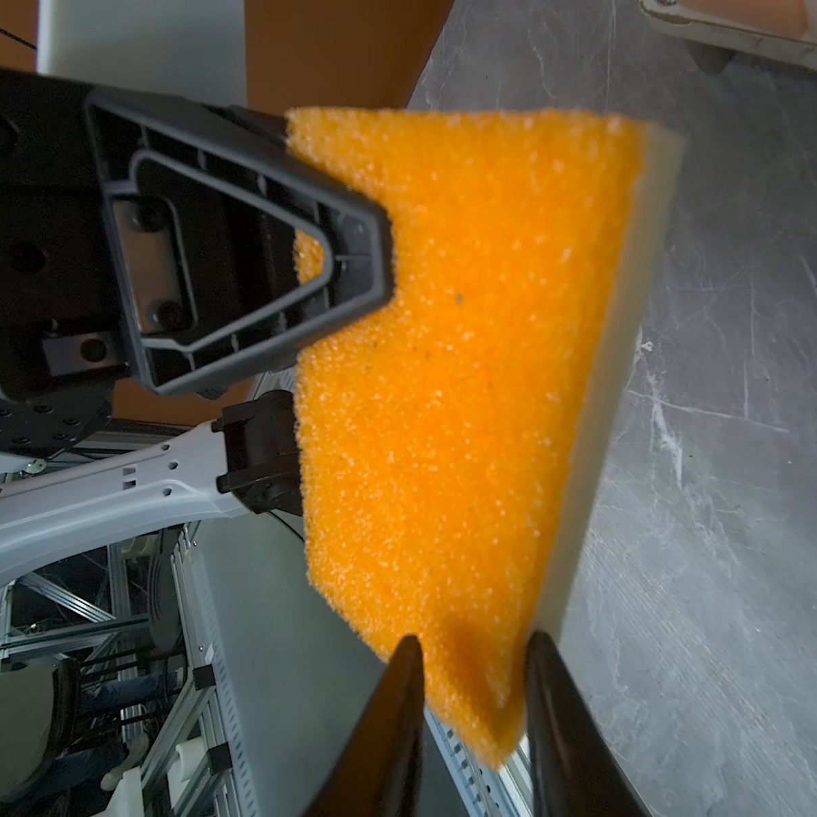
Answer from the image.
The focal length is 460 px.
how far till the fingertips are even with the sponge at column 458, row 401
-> 1.6 centimetres
